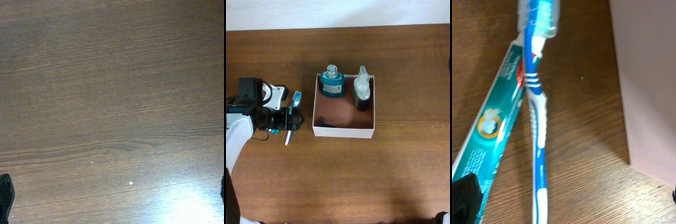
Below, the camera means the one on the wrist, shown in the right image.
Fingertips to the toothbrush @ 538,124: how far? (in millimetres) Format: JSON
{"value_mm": 55}

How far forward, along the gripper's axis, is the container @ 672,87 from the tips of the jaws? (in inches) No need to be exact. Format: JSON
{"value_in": 2}

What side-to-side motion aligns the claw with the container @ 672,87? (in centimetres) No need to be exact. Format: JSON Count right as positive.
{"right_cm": 6}

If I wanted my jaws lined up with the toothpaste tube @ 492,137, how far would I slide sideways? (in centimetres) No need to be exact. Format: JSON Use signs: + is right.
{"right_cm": -5}

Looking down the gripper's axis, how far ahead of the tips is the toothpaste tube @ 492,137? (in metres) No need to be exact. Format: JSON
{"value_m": 0.04}

